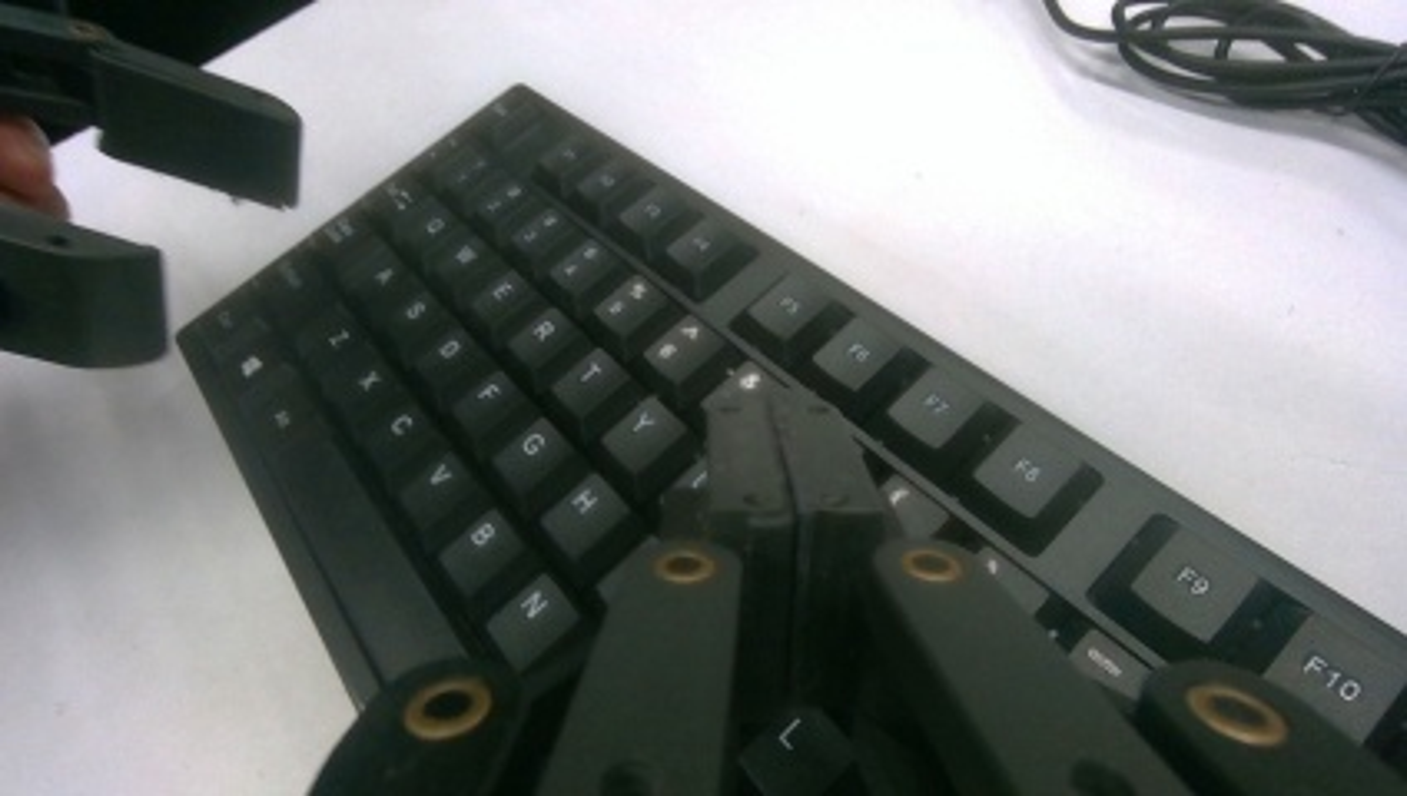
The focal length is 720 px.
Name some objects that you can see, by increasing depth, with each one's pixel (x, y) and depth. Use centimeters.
1. black keyboard: [452, 409], 15.9 cm
2. black cable: [1259, 54], 19.1 cm

